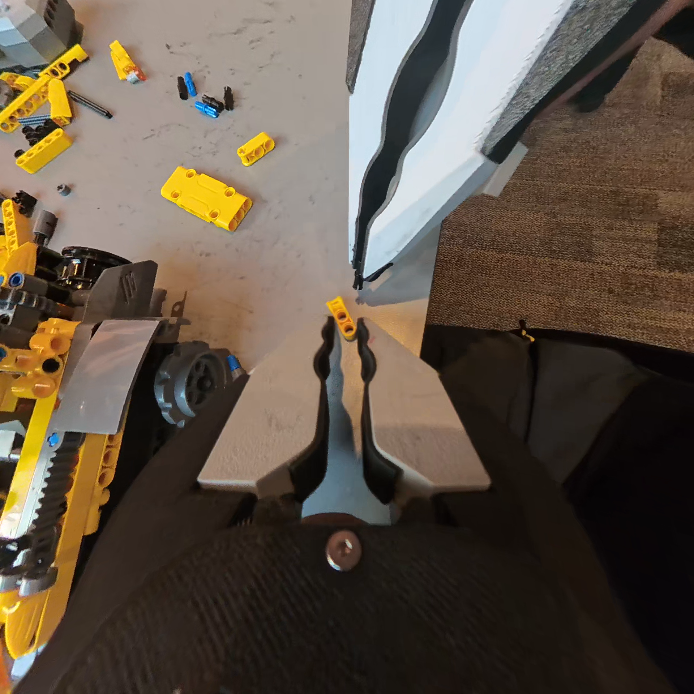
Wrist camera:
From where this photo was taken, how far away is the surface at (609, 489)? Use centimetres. I'd estimate 18.3 centimetres.
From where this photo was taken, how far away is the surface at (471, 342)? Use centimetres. I'd estimate 29.5 centimetres.
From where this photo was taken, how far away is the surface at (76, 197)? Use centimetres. I'd estimate 20.2 centimetres.
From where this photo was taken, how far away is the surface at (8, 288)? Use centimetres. I'd estimate 10.5 centimetres.
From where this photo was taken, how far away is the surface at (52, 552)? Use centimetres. I'd estimate 10.0 centimetres.
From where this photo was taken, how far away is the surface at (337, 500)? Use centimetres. I'd estimate 13.8 centimetres.
